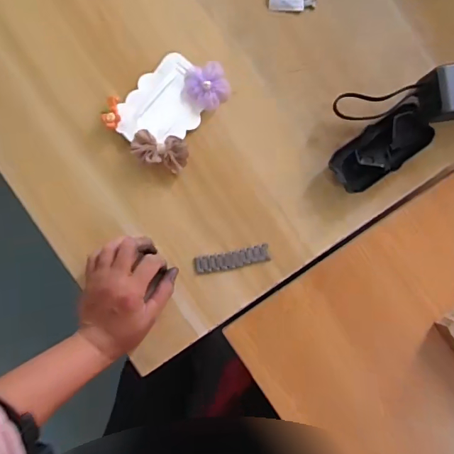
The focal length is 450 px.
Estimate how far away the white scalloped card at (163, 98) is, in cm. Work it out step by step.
Endpoints: (163, 58), (163, 143)
True size ≈ 9.3 cm
Apparent size = 143 − 58 = 85 px
Depth = focal length × true size ÷ apparent size = 450 × 9.3 ÷ 85 = 49.2 cm
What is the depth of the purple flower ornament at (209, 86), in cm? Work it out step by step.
Endpoints: (209, 62), (208, 111)
True size ≈ 5.3 cm
Apparent size = √((209 − 208)² + (111 − 62)²) = 49 px
Depth = focal length × true size ÷ apparent size = 450 × 5.3 ÷ 49 = 48.7 cm
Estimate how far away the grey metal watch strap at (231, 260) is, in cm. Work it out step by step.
Endpoints: (193, 267), (269, 252)
True size ≈ 8.5 cm
Apparent size = √((269 − 193)² + (267 − 252)²) = 77 px
Depth = focal length × true size ÷ apparent size = 450 × 8.5 ÷ 77 = 49.7 cm
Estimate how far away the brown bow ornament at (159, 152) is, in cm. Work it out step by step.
Endpoints: (133, 139), (187, 160)
True size ≈ 6.2 cm
Apparent size = √((187 − 133)² + (160 − 139)²) = 58 px
Depth = focal length × true size ÷ apparent size = 450 × 6.2 ÷ 58 = 48.1 cm
